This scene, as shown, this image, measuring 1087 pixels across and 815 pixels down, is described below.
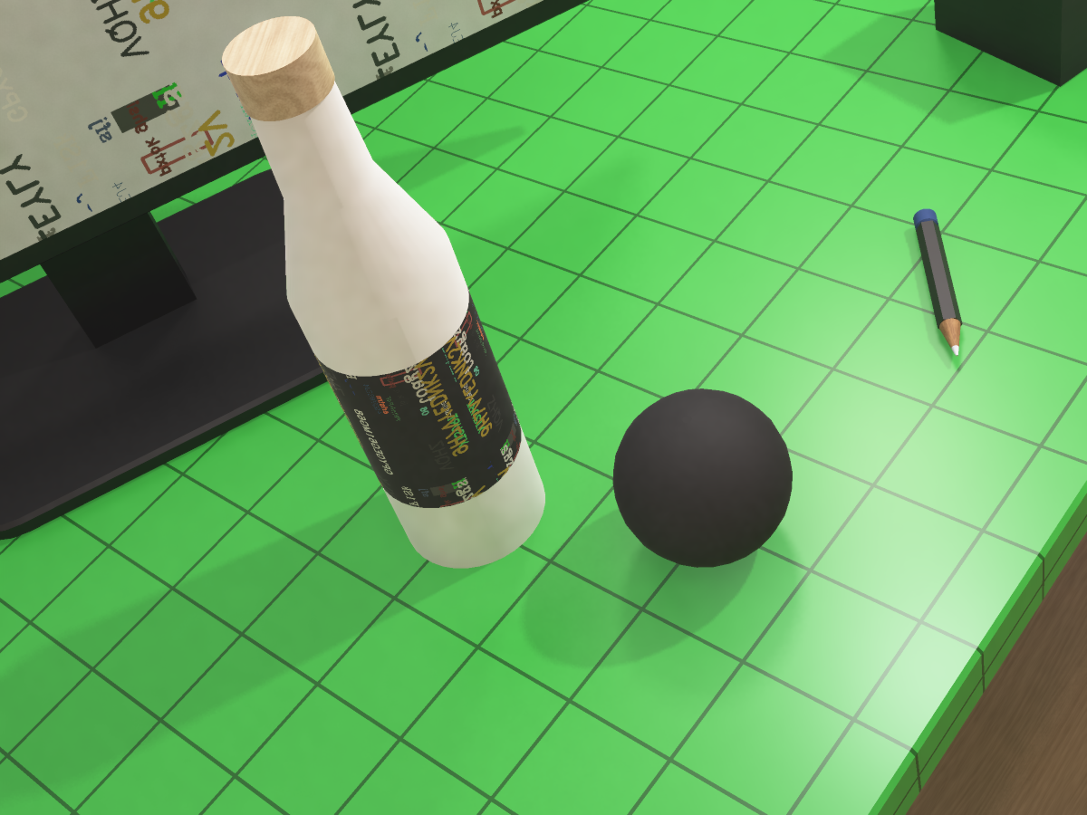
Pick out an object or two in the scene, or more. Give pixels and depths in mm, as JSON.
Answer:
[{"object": "pencil", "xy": [938, 277], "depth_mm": 618}]

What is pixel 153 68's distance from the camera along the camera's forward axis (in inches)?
25.04

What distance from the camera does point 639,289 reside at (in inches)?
26.46

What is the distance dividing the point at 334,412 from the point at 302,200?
211mm

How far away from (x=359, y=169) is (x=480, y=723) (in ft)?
0.682

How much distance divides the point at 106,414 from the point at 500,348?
0.190 metres

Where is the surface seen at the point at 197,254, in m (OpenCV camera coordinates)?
(-0.179, -0.079, 0.755)

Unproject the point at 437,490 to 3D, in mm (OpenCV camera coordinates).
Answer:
(-40, 31, 551)

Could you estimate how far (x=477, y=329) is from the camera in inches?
20.72

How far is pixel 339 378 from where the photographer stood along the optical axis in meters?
0.514

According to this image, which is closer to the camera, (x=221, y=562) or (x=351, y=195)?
(x=351, y=195)

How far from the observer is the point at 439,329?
0.502 m

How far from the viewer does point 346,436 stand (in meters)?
0.654

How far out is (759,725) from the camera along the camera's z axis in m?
0.509

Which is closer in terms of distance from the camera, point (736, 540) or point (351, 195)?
point (351, 195)

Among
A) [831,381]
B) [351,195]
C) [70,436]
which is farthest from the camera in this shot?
[70,436]

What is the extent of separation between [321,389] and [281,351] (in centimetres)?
2.9

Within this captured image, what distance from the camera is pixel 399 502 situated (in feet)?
1.858
